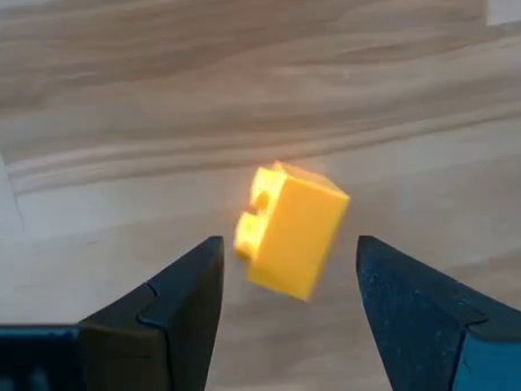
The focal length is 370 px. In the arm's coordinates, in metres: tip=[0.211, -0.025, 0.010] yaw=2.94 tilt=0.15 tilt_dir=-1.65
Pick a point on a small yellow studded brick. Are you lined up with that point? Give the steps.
Small yellow studded brick: at (294, 243)
Spot straight below the gripper: (295, 249)
Offset right in the image ≈ -0.001 m
Offset up in the image ≈ 0.004 m
Image right, in the arm's axes = (cos(yaw), sin(yaw)) = (cos(2.94), sin(2.94)) = (-0.980, 0.200)
Image up, in the arm's axes = (-sin(yaw), cos(yaw)) = (-0.200, -0.980)
Move = offset right * image right + offset up * image up = -0.001 * (-0.980, 0.200) + 0.004 * (-0.200, -0.980) = (0.000, -0.004) m
Target = tip + move = (0.211, -0.025) + (0.000, -0.004) = (0.211, -0.029) m
Distance to move = sqrt(0.000^2 + (-0.004)^2) = 0.004 m
Lined up (within 0.02 m)? 0.004 < 0.02, so yes
